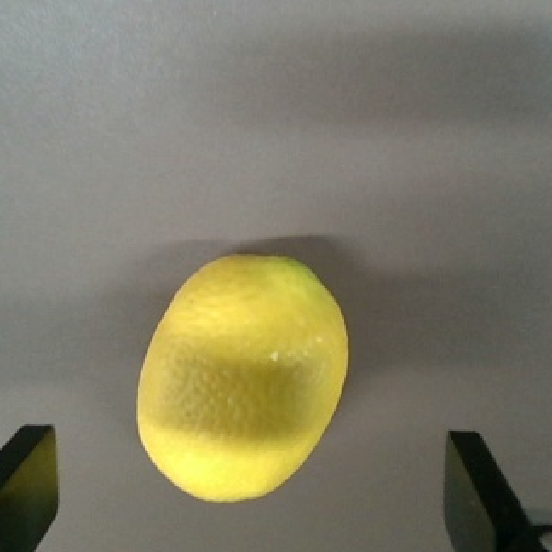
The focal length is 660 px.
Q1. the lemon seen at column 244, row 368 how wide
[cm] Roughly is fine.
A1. 6 centimetres

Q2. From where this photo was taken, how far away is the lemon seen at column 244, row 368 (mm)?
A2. 184 millimetres

